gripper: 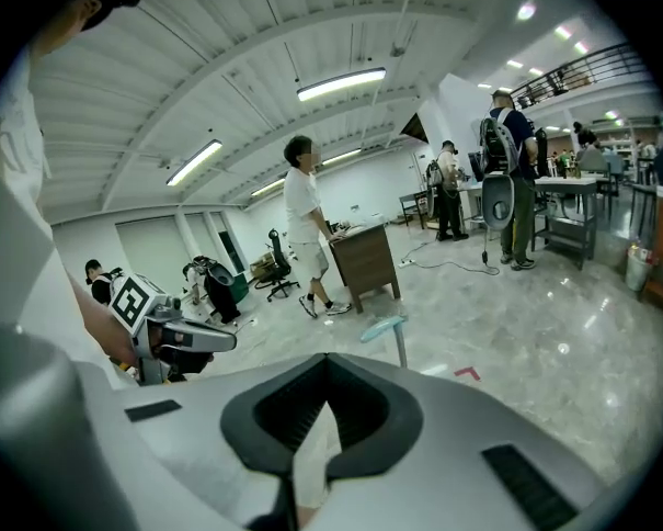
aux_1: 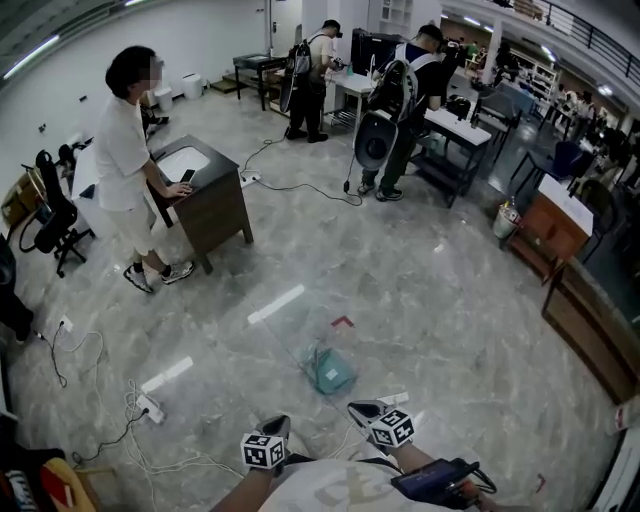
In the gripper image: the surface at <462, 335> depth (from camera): 3 feet
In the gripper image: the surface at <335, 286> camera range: 8 feet
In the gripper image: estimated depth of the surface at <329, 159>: 14 feet
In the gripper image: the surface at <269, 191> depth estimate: 15 feet
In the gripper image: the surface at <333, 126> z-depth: 10 feet
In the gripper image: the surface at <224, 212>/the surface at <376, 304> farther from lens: the surface at <224, 212>
